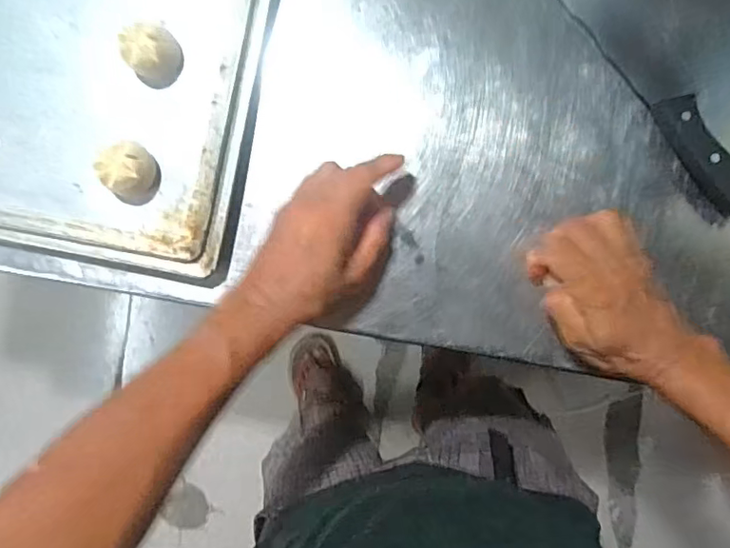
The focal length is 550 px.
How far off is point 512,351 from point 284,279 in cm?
19.4

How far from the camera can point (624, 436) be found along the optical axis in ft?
4.114

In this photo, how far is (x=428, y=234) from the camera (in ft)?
1.461

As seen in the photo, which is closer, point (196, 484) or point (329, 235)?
point (329, 235)

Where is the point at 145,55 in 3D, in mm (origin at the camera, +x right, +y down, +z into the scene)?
(-154, -154, 385)

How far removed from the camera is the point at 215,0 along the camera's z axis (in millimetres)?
409

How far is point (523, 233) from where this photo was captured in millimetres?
445

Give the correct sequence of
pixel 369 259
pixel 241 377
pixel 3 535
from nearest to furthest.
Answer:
pixel 3 535, pixel 241 377, pixel 369 259

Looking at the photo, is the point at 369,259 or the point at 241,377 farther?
the point at 369,259

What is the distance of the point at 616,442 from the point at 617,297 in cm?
102.4

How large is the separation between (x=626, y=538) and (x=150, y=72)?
1364 millimetres

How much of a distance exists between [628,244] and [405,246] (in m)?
0.169

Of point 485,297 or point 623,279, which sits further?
point 485,297

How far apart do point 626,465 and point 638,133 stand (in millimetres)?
1056

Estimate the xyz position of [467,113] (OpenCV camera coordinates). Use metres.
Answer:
(0.083, -0.131, 0.438)

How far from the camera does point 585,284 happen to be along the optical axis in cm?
39.7

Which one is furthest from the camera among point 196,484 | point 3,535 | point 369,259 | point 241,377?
point 196,484

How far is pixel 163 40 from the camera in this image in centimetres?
38.8

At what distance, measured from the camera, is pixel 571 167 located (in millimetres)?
440

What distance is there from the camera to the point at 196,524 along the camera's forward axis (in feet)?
4.172

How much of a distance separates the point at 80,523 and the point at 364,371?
97.7 cm

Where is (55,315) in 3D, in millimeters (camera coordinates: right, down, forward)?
(-690, 89, 1268)

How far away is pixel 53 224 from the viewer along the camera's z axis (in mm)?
421
